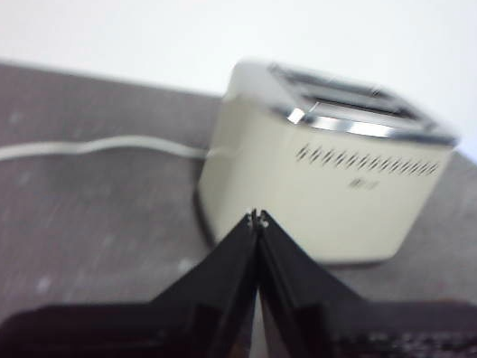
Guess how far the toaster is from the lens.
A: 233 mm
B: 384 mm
B
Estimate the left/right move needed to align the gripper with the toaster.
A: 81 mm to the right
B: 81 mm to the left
A
